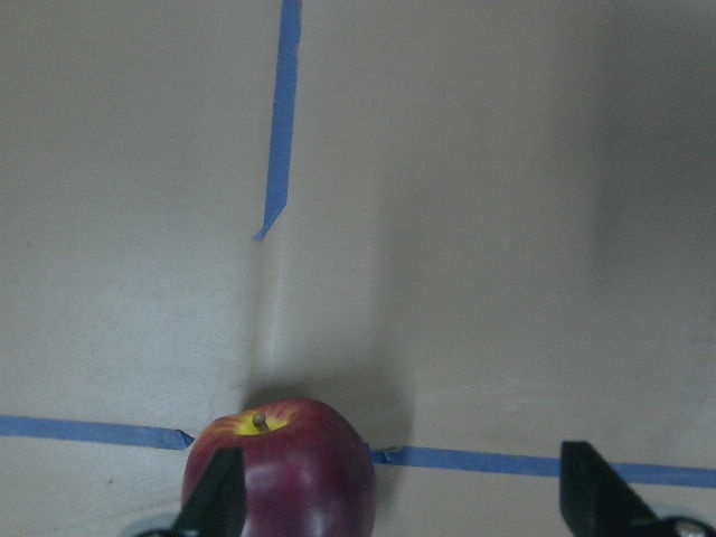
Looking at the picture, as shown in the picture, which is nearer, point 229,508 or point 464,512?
point 229,508

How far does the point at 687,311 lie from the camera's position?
249mm

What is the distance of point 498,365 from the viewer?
0.250m

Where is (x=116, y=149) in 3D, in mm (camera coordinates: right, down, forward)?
(-113, -55, 241)

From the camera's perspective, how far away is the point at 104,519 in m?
0.253

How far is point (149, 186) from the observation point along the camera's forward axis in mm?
242

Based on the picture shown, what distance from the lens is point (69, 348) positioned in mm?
247

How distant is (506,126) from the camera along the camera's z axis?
0.795 feet

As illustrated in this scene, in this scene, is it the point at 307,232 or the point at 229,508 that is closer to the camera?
the point at 229,508

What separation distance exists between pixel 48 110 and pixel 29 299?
8.9 centimetres

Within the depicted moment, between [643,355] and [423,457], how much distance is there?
0.117 m

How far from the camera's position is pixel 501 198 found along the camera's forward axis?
24.5cm

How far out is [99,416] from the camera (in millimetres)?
250

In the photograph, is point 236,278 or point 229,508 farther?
point 236,278

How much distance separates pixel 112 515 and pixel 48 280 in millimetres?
118

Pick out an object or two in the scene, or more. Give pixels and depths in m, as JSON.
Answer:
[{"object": "apple", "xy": [285, 470], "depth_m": 0.197}]

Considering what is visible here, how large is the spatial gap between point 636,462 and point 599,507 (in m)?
0.160

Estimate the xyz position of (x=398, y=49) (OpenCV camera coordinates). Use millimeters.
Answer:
(18, -101, 240)
